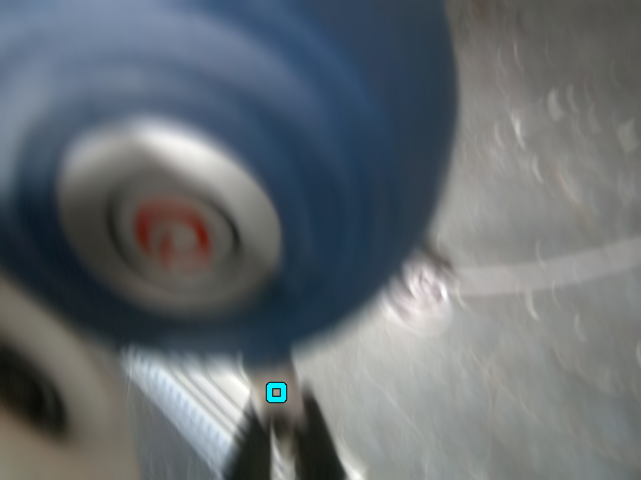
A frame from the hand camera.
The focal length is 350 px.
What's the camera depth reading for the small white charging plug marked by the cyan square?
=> 3 inches
